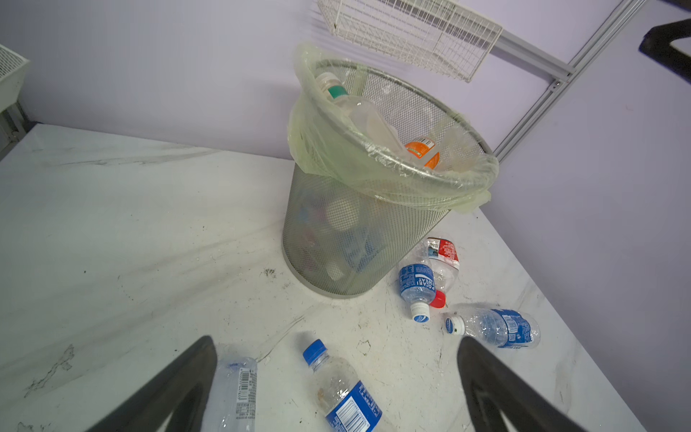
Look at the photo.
[request] Tell me how much farther the gripper must advance to line up with the pale green liner located at <336, 157>. [cm] Roughly is fine. Answer in JSON.
[reply] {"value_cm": 18}
[request] is it lined up with the pale green liner located at <336, 157> within 5 cm or not
Answer in JSON.
[reply] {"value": true}
